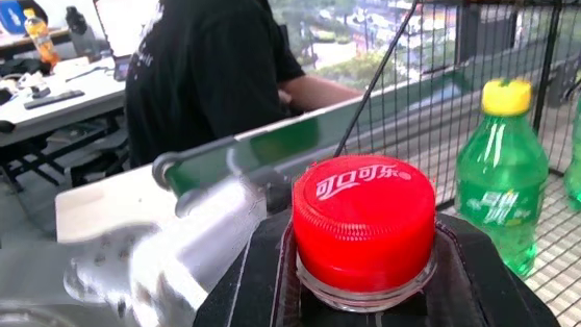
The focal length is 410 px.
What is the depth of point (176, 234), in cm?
11.5
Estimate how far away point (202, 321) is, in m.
0.064
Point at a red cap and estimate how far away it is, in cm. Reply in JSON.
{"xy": [362, 220], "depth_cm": 7.3}
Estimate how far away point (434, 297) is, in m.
0.085
